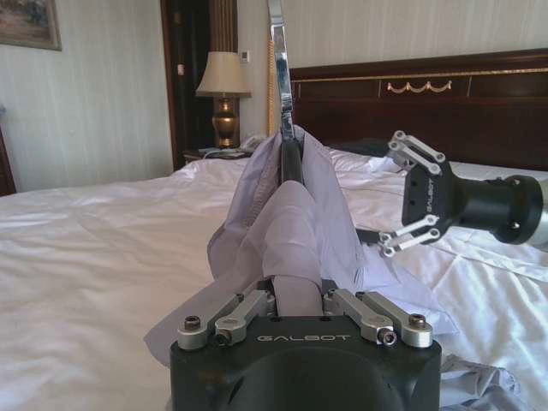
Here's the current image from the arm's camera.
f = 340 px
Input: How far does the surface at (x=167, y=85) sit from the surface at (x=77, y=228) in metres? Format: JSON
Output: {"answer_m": 3.06}
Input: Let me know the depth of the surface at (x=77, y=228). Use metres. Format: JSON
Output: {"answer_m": 0.99}
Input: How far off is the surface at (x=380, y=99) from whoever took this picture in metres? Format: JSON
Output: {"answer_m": 2.01}
